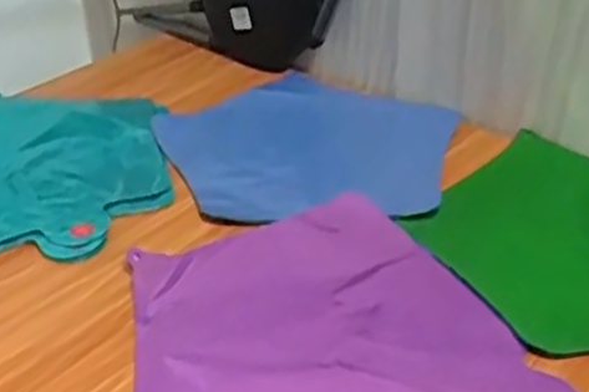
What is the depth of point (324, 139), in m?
0.681
